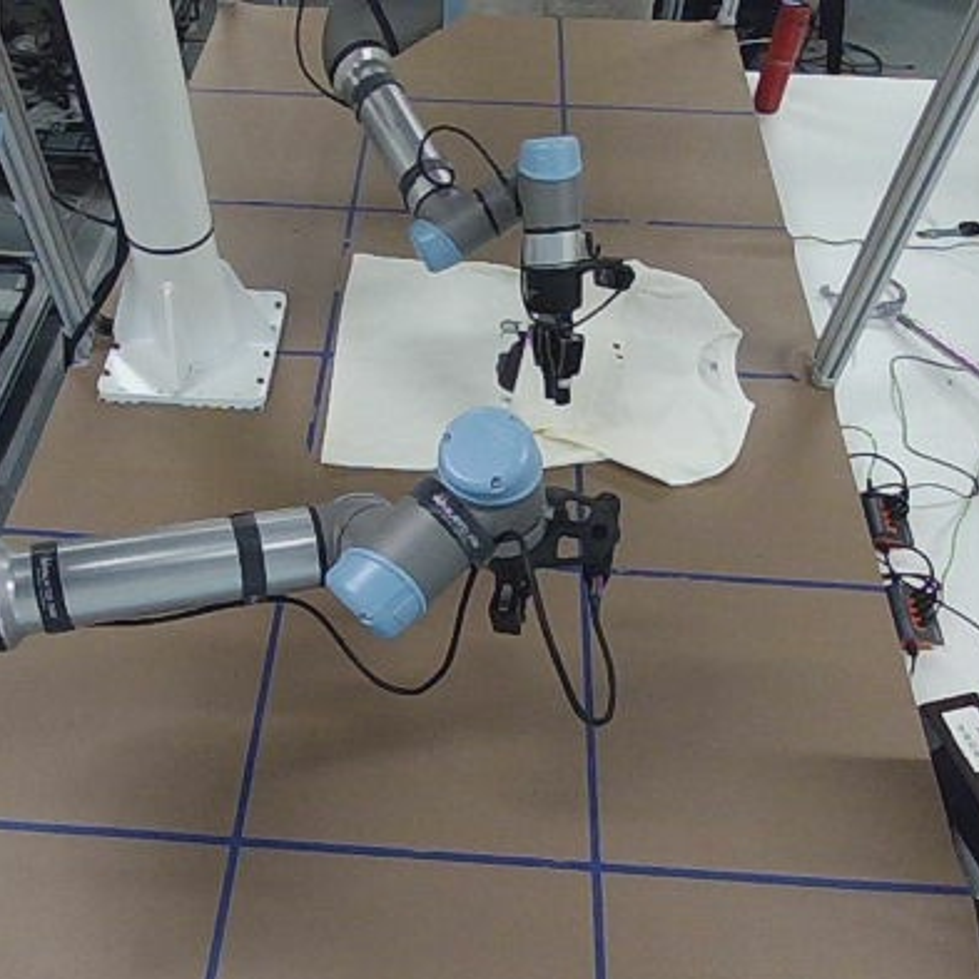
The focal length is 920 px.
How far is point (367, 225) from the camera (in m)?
1.694
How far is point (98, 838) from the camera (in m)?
1.024
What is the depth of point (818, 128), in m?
2.082
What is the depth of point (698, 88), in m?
1.980
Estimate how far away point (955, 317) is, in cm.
170.8
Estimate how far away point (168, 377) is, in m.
1.422
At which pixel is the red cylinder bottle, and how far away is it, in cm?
(788, 41), 198.8 cm
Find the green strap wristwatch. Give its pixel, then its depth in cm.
(965, 227), 187.0 cm
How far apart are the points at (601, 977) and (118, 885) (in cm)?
52.1
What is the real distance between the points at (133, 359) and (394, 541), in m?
0.928
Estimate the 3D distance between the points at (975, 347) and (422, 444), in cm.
106.1
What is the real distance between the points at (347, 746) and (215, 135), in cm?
137.8
